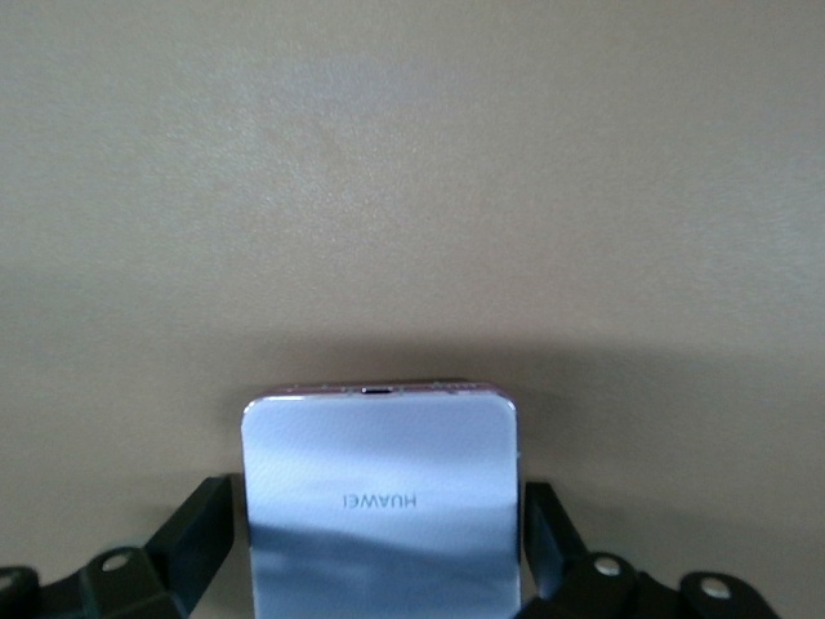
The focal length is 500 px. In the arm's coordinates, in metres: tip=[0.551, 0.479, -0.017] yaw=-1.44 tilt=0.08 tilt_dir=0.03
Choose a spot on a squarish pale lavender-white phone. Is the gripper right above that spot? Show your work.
Squarish pale lavender-white phone: pixel (383, 504)
Where the gripper would land: (382, 493)
Gap right in the image ≈ 0.003 m
Gap up in the image ≈ 0.012 m (as if seen from straight overhead; perspective puts the point's pixel below the landing spot)
Image right, in the arm's axes = (cos(yaw), sin(yaw)) = (cos(-1.44), sin(-1.44)) = (0.130, -0.991)
Image up, in the arm's axes = (-sin(yaw), cos(yaw)) = (0.991, 0.130)
Move = gap right × image right + gap up × image up = 0.003 × (0.130, -0.991) + 0.012 × (0.991, 0.130) = (0.012, -0.001) m
Goal = tip + move = (0.551, 0.479) + (0.012, -0.001) = (0.563, 0.478) m
Length of the move = √(0.012² + (-0.001)²) = 0.012 m
Lined up (within 0.02 m)? 0.012 < 0.02, so yes
